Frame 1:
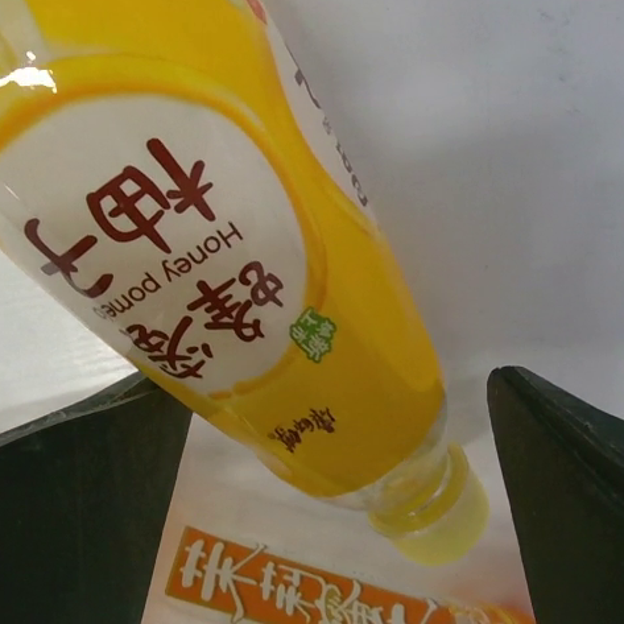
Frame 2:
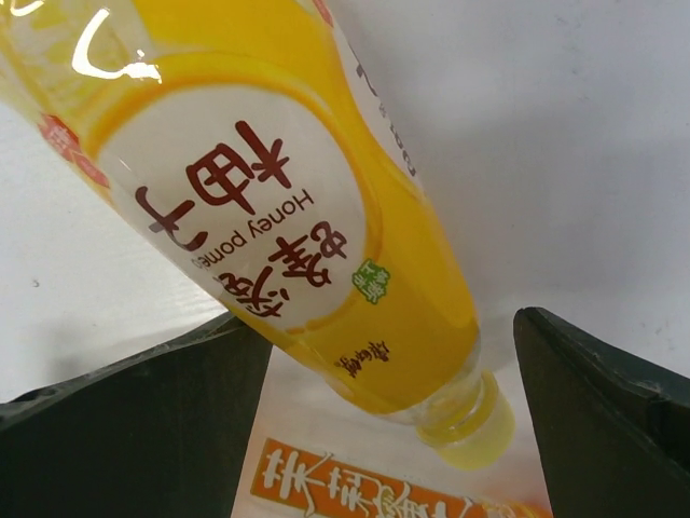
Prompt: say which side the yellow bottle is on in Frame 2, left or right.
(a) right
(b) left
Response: b

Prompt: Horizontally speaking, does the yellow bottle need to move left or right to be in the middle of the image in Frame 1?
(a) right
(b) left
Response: a

